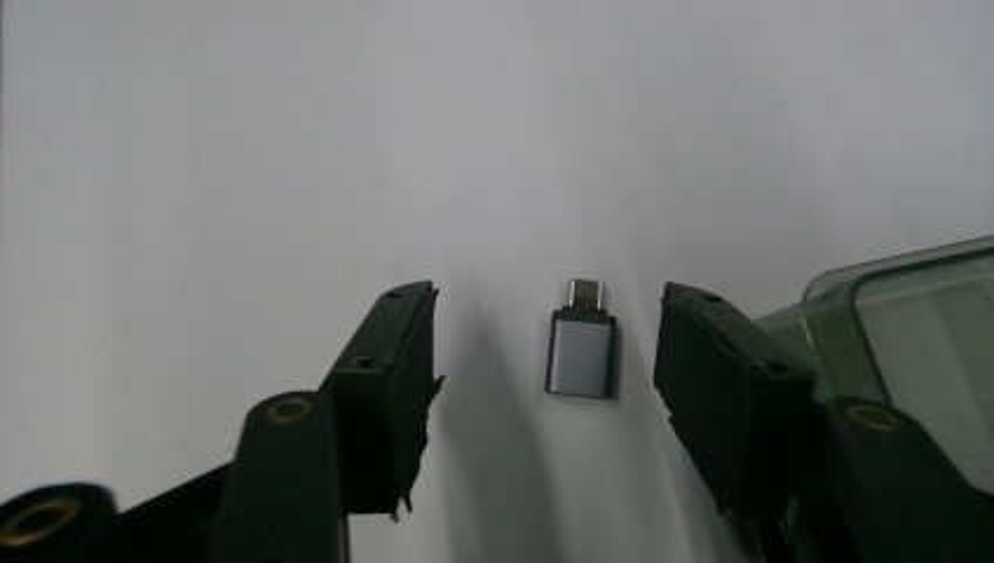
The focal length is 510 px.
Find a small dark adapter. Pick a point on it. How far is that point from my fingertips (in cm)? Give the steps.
Where the fingertips would meet: at (536, 311), depth ≈ 11.2 cm
Small dark adapter: at (582, 341), depth ≈ 11.2 cm
Ahead = object depth - fingertip depth = 11.2 - 11.2 = 0.0 cm
Right of the fingertips ≈ 1.0 cm
Down from the fingertips ≈ 0.7 cm
Straight-line distance = √(ahead² + right² + down²) = √(0.0² + 1.0² + 0.7²) = 1.2 cm
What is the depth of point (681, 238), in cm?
12.4
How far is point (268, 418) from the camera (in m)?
0.061
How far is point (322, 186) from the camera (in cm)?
13.0
